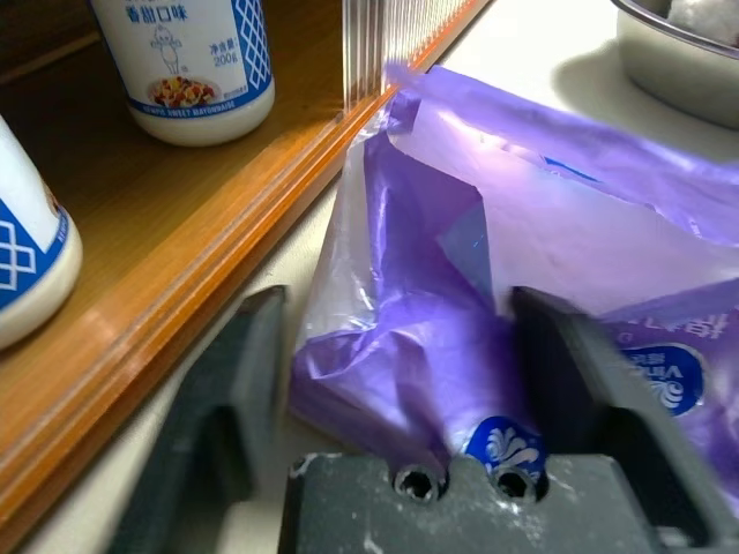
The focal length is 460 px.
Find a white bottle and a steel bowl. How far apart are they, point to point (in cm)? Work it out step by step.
White bottle: pixel (191, 58), depth ~ 15.2 cm
Steel bowl: pixel (688, 69), depth ~ 21.3 cm
Offset across the image ~ 21.4 cm
Depth offset = 21.3 - 15.2 = 6.1 cm
Distance = sqrt(offset across the image**2 + depth offset**2) = sqrt(21.4**2 + 6.1**2) = 22.3 cm
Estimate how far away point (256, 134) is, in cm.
18.3
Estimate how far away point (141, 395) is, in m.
0.12
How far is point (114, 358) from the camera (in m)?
0.11
